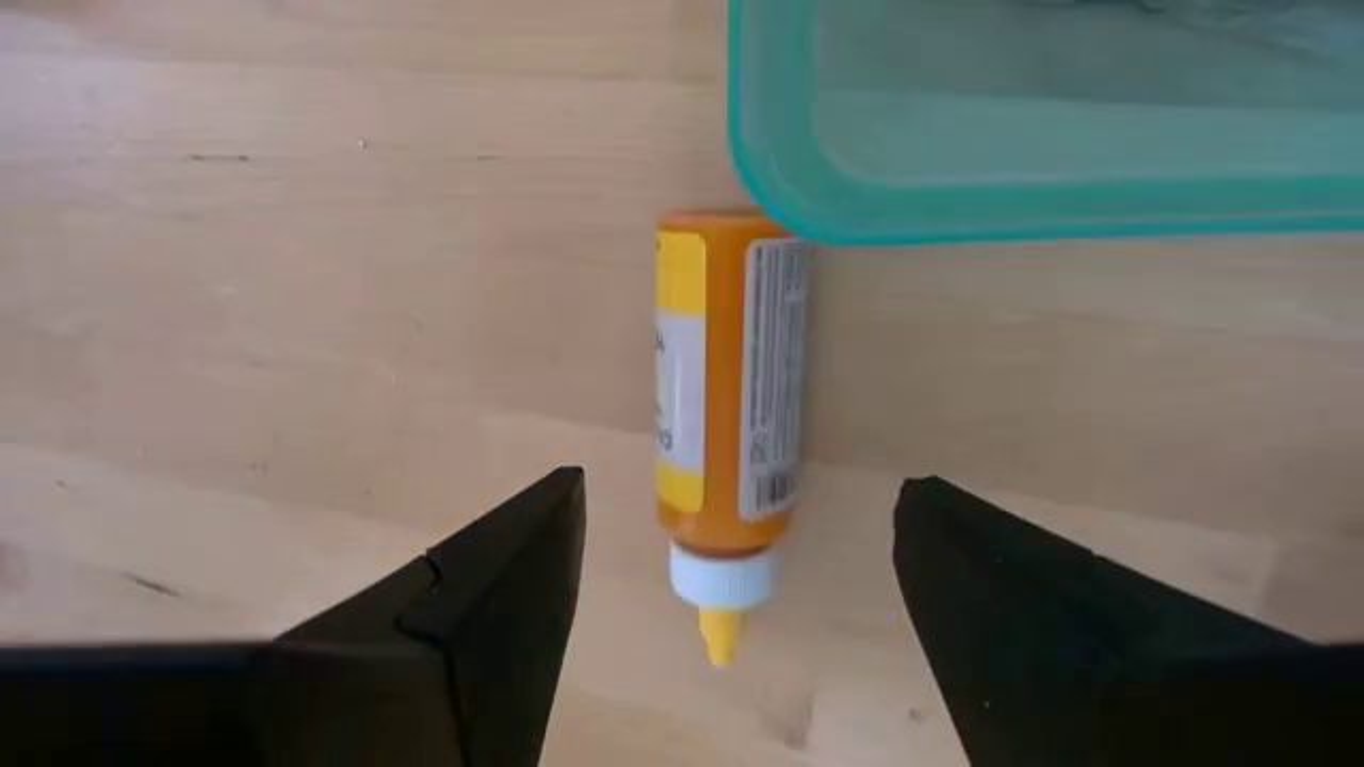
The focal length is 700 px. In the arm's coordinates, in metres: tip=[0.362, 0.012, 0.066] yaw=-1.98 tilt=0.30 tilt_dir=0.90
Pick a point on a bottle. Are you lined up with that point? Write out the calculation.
Bottle: pixel (725, 405)
Where the gripper would land: (792, 398)
Offset right in the picture ≈ -0.013 m
Offset up in the picture ≈ 0.000 m
Picture right, in the arm's axes = (cos(yaw), sin(yaw)) = (cos(-1.98), sin(-1.98)) = (-0.398, -0.917)
Picture up, in the arm's axes = (-sin(yaw), cos(yaw)) = (0.917, -0.398)
Move = offset right * picture right + offset up * picture up = -0.013 * (-0.398, -0.917) + 0.000 * (0.917, -0.398) = (0.005, 0.012) m
Goal = tip + move = (0.362, 0.012) + (0.005, 0.012) = (0.367, 0.024) m
Distance to move = sqrt(0.005^2 + 0.012^2) = 0.013 m
Lined up (within 0.02 m)? 0.013 < 0.02, so yes
